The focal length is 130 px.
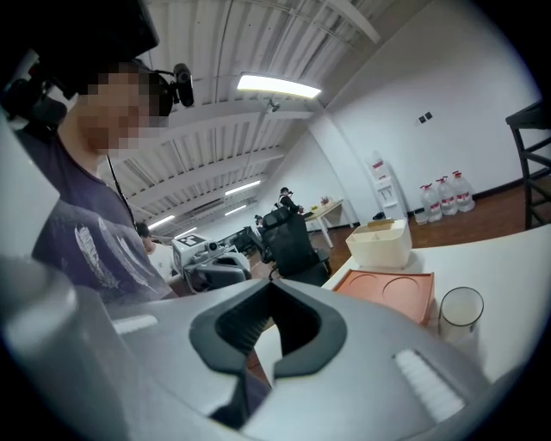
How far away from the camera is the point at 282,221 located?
147.1cm

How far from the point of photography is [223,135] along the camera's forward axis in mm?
2016

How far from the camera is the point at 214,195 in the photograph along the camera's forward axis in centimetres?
382.7

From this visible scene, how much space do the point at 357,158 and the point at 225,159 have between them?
276.1 centimetres

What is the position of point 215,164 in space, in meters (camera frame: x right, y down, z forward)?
(-1.361, -1.204, 2.672)

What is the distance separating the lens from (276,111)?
1.734 m

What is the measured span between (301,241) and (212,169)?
252.6cm

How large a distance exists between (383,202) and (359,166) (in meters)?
0.773

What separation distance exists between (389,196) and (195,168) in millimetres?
3645

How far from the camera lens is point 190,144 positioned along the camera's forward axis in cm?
178.2

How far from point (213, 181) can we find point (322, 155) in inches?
111.94

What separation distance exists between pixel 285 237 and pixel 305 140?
2.498m

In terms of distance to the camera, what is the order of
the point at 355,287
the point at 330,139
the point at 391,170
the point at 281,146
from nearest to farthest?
the point at 355,287
the point at 391,170
the point at 330,139
the point at 281,146

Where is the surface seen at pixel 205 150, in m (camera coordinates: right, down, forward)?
(-1.335, -1.286, 2.127)

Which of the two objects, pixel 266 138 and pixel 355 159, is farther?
pixel 266 138

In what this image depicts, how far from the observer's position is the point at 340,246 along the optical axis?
222.4cm

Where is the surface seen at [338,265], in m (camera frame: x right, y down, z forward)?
(0.938, 0.710, 1.770)

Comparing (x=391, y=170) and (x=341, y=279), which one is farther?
(x=391, y=170)

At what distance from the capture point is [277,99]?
1.803 meters

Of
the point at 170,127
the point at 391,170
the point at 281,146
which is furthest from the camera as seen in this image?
the point at 281,146

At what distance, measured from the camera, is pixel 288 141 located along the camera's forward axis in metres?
3.091

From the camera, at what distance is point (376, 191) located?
171.0cm

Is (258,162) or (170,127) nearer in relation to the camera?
(170,127)
